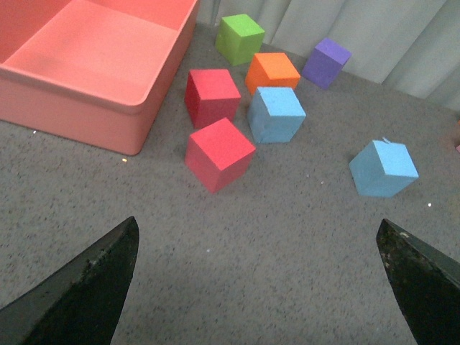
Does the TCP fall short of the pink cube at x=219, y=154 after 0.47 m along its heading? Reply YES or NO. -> NO
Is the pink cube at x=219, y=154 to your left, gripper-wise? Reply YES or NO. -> YES
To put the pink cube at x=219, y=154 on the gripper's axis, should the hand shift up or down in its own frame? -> down
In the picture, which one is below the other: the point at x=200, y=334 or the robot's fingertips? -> the point at x=200, y=334
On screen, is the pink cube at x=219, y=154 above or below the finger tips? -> above
